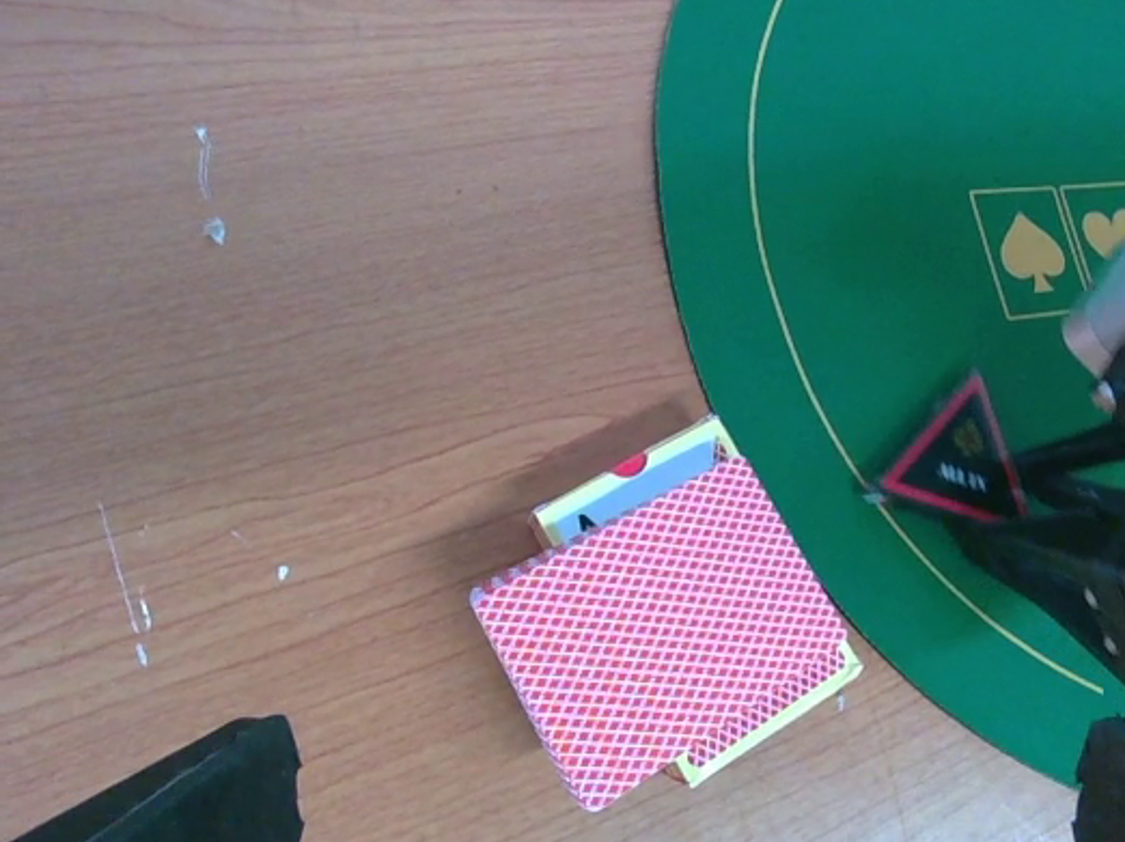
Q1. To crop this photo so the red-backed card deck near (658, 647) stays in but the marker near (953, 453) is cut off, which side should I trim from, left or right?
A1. right

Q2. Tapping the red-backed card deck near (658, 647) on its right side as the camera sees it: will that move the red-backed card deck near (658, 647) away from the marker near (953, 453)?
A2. yes

